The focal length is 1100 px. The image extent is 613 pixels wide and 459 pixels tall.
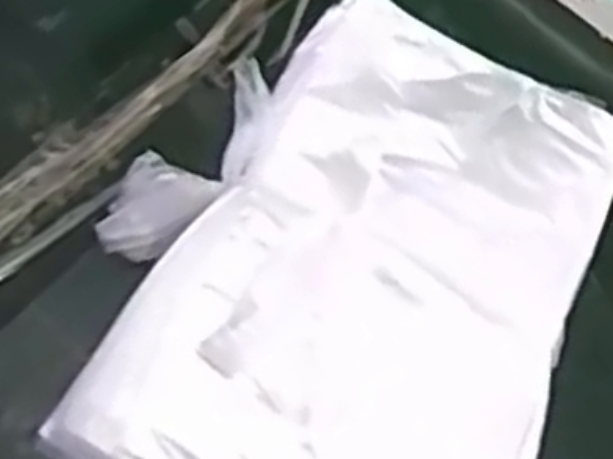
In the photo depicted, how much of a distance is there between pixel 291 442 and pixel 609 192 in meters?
0.17

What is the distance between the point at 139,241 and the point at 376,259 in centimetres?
10.3

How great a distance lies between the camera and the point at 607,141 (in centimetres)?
46.6

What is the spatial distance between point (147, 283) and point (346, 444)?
0.313ft

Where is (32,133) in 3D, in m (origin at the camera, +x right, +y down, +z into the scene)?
(-0.124, -0.044, 0.497)

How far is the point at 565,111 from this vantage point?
46.8 centimetres

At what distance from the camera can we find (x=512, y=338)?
43.0 centimetres

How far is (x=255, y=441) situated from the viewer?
40.4cm

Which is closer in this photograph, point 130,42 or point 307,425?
point 307,425

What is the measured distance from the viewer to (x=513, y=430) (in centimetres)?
41.7

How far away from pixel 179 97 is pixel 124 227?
81 millimetres

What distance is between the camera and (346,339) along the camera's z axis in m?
0.41

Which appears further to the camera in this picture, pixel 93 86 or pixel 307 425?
pixel 93 86

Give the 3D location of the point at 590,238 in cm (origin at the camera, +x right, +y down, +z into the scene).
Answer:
(11.6, 0.3, 44.7)

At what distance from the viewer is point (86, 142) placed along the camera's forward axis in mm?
496

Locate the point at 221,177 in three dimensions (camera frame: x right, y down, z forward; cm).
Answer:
(-3.5, -2.2, 45.4)

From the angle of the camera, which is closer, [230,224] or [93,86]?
[230,224]

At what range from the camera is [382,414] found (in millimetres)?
409

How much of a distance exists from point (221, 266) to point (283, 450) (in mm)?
72

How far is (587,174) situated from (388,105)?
88mm

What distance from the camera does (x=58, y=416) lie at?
0.40 m
